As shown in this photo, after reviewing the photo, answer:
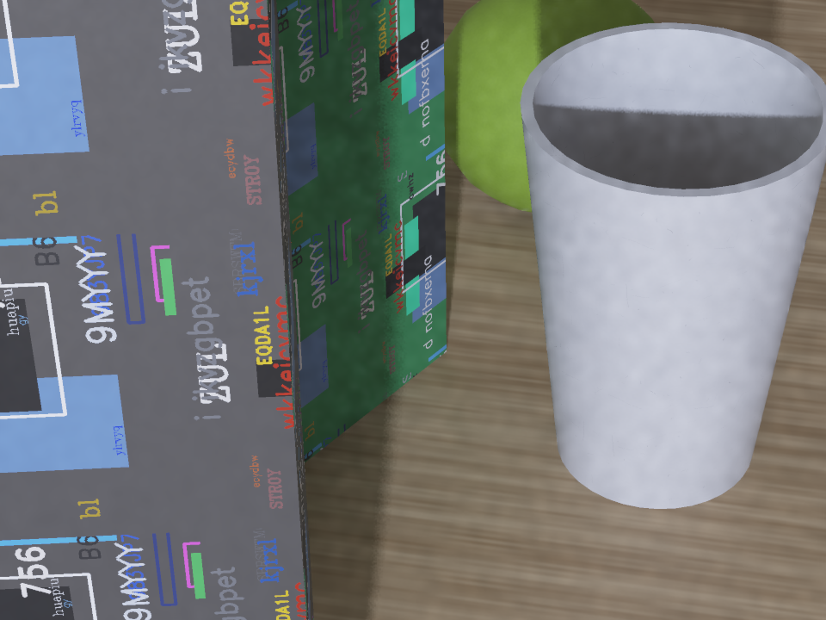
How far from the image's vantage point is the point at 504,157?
2.175 ft

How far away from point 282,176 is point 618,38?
214 mm

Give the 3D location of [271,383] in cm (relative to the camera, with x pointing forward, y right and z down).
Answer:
(37.6, -2.3, 1.2)

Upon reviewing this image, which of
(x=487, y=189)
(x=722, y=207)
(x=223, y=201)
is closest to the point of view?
(x=223, y=201)

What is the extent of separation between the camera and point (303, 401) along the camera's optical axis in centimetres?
59.8

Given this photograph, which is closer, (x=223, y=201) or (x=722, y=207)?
(x=223, y=201)

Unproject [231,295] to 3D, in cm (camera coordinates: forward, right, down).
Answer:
(36.5, -2.9, -0.2)

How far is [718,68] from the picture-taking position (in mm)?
579

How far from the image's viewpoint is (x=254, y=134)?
0.346 metres

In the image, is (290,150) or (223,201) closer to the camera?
(223,201)

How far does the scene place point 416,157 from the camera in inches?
23.38

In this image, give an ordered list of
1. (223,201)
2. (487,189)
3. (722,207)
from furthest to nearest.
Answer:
(487,189)
(722,207)
(223,201)

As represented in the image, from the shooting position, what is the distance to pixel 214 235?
0.357 m

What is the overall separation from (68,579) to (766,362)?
0.231 metres

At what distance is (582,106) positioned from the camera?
1.901 ft

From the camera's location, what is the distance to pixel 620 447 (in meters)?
0.583

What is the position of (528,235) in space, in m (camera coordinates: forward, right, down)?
(0.690, 0.035, -0.023)

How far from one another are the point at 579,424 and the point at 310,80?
0.116 m

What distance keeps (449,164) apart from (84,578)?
0.339 metres

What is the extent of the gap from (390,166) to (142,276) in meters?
0.230

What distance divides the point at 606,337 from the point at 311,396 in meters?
0.087

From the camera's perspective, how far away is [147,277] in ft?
1.186

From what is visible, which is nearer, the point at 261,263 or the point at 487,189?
the point at 261,263
